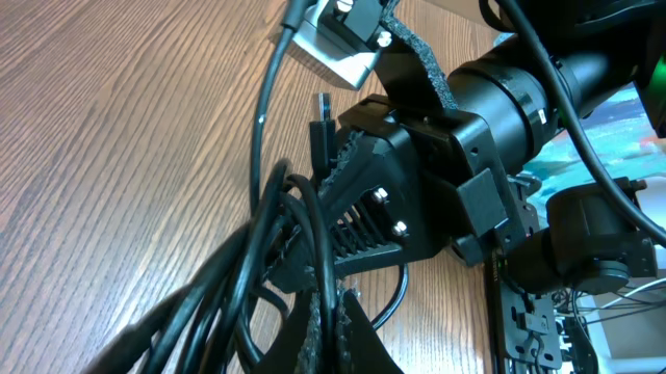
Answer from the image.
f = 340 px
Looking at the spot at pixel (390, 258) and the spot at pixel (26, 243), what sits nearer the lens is the spot at pixel (390, 258).
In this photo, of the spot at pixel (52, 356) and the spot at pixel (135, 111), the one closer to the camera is the spot at pixel (52, 356).
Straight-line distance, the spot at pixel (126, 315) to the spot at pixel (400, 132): 28.0 cm.
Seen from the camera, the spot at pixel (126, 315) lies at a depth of 28.2 cm.
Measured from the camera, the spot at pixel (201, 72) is 42.9 cm away.
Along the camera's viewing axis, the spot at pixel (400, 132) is 13.7 cm out.
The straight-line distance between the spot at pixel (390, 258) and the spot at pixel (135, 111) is 35.0 cm.
